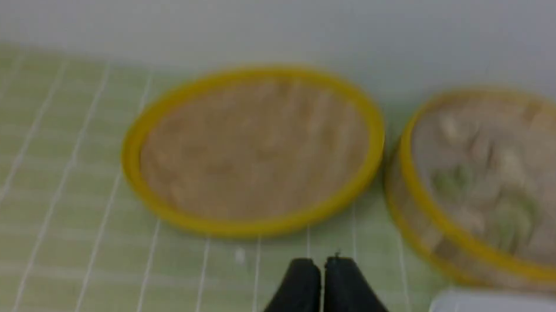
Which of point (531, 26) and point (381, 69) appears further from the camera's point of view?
point (381, 69)

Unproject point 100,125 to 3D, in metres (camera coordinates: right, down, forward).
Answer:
(-0.183, -0.031, 0.564)

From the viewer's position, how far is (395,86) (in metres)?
0.646

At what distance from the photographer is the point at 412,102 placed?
2.137ft

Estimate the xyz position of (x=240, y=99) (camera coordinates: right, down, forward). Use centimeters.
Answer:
(-4.2, -6.3, 59.9)

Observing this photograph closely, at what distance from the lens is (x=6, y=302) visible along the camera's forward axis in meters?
0.439

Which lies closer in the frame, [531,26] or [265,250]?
[265,250]

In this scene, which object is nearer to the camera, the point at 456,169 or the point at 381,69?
the point at 456,169

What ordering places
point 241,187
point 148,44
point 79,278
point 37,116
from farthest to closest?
point 148,44, point 37,116, point 241,187, point 79,278

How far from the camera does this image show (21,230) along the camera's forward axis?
0.478 metres

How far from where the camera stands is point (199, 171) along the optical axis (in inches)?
20.60

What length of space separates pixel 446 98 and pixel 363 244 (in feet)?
0.655

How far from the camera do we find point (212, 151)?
1.796 ft

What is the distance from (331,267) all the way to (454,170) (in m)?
0.460

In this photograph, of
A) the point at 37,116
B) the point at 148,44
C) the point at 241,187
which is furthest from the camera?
the point at 148,44

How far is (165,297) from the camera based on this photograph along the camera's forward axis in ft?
1.495

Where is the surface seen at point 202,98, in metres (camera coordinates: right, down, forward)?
(-0.083, -0.064, 0.597)

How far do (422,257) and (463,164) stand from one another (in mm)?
110

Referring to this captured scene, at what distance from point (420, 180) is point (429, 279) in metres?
0.095

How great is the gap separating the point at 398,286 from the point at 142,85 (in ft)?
1.163

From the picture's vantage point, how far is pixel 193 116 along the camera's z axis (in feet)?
1.903

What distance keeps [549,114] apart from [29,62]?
59.4 centimetres

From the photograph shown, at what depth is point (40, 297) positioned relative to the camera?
0.444 meters
